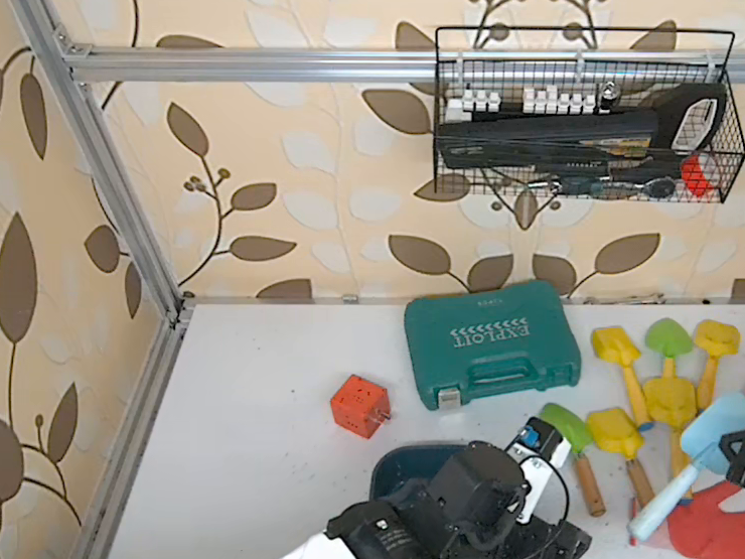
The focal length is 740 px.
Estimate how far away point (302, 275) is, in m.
1.221
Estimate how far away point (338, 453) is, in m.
1.037
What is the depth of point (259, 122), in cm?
101.5
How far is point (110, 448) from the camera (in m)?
1.107
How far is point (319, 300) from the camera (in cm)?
125.6
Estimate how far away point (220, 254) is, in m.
1.199
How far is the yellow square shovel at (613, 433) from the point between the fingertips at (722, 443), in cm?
22.2
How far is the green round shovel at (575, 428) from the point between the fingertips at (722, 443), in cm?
26.7
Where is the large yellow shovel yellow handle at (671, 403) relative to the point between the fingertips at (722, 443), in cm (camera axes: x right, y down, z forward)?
0.4, -3.6, 23.4
